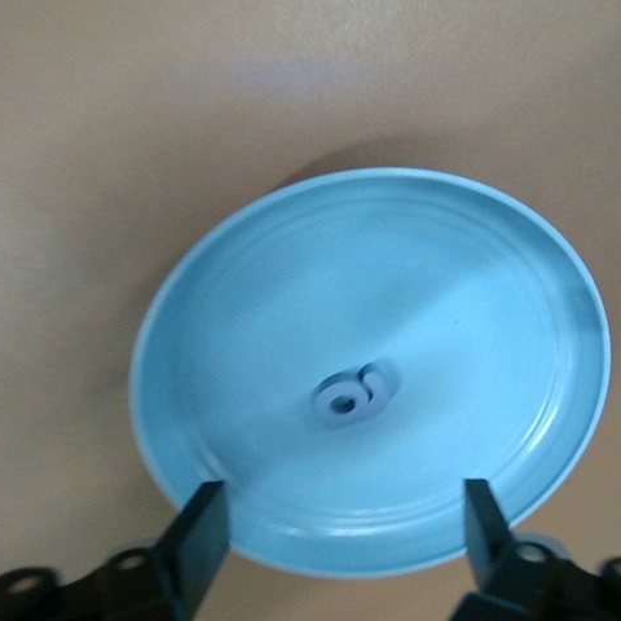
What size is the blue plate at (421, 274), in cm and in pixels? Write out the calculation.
Physical size ≈ 19.0 cm
Opposite edges: (132, 372), (608, 372)
Apparent size = 608 - 132 = 476 px
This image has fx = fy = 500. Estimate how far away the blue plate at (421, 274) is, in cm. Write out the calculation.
Distance from the camera = focal length · physical size / apparent size = 500 · 19.0 / 476 = 20.0 cm
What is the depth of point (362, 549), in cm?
25.0
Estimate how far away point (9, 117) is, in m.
0.166
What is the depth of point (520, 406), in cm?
23.6
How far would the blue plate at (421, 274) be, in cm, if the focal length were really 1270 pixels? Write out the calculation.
Distance from the camera = focal length · physical size / apparent size = 1270 · 19.0 / 476 = 50.7 cm
